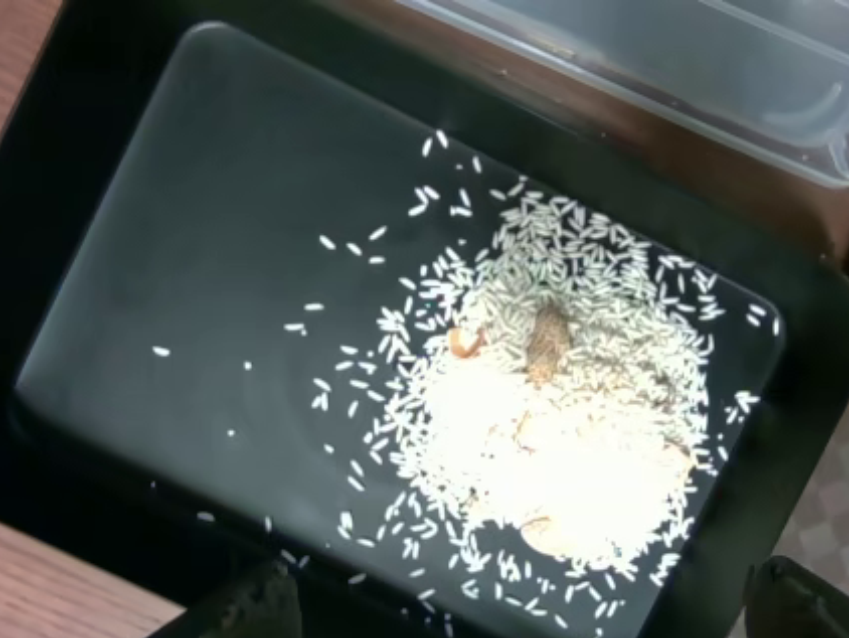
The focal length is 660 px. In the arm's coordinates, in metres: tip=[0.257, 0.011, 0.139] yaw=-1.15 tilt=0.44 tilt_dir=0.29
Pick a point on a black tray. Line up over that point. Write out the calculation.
Black tray: at (51, 469)
Going straight down, the gripper lands at: (491, 449)
Gap right in the image ≈ -0.159 m
Gap up in the image ≈ -0.009 m
Image right, in the arm's axes = (cos(yaw), sin(yaw)) = (cos(-1.15), sin(-1.15)) = (0.408, -0.913)
Image up, in the arm's axes = (-sin(yaw), cos(yaw)) = (0.913, 0.408)
Move = gap right · image right + gap up · image up = -0.159 · (0.408, -0.913) + (-0.009) · (0.913, 0.408) = (-0.073, 0.141) m
Target = tip + move = (0.257, 0.011) + (-0.073, 0.141) = (0.184, 0.152) m
Length of the move = √((-0.073)² + 0.141²) = 0.159 m
Lined up before the move (within 0.02 m)? 0.159 ≥ 0.02, so no
